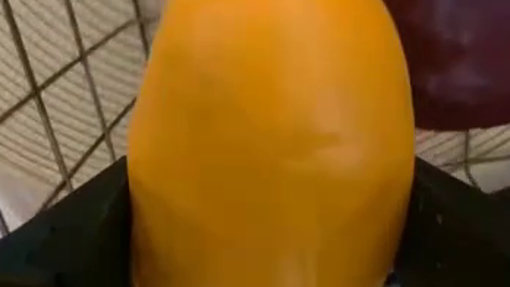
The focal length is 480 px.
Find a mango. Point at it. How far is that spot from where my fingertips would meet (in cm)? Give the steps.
Where the fingertips would meet: at (252, 174), depth ≈ 10.9 cm
Mango: at (265, 120), depth ≈ 8.0 cm
Forward = object depth − fingertip depth = 8.0 − 10.9 = -2.9 cm
Right of the fingertips ≈ 0.0 cm
Down from the fingertips ≈ -1.4 cm
Straight-line distance = √(forward² + right² + down²) = √((-2.9)² + 0.0² + (-1.4)²) = 3.2 cm
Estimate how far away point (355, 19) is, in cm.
8.4
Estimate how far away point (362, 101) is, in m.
0.082
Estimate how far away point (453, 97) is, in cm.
13.3
